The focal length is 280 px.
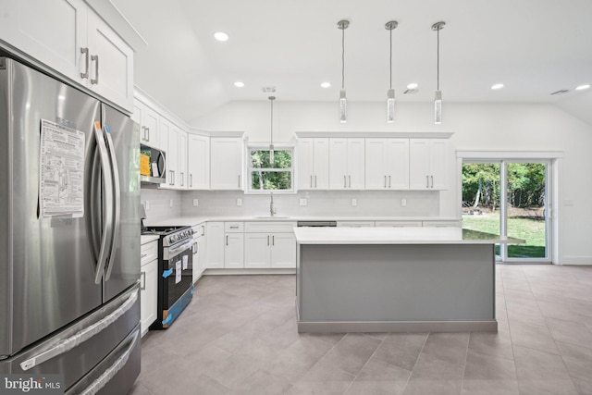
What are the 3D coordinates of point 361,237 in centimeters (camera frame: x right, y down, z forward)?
(59, 36, 252)

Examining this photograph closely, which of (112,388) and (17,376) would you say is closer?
(17,376)

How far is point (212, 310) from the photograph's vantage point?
10.2ft

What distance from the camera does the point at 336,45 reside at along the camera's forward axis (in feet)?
10.8

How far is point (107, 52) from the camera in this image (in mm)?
1652

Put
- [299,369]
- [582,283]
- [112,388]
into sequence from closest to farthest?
[112,388] → [299,369] → [582,283]

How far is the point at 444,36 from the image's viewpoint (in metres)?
3.07

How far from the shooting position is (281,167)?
525cm

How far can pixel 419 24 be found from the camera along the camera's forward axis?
287 centimetres

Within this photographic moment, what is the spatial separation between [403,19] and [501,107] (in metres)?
3.68

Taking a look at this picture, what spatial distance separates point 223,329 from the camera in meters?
2.67

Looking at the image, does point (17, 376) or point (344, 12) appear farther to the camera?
point (344, 12)

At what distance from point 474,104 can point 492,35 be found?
8.11 feet

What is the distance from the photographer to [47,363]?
1.15 m

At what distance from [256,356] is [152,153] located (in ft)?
7.51

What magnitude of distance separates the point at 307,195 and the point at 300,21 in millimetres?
2909

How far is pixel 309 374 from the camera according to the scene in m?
2.01

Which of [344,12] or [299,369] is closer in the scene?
[299,369]

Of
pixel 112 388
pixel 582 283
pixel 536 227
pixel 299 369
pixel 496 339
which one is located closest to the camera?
pixel 112 388

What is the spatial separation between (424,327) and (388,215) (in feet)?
8.89

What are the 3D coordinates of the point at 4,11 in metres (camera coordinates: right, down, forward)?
(-1.08, -0.69, 1.03)

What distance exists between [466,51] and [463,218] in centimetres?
318

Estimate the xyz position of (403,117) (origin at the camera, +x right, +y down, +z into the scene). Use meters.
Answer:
(2.02, -1.51, 5.22)
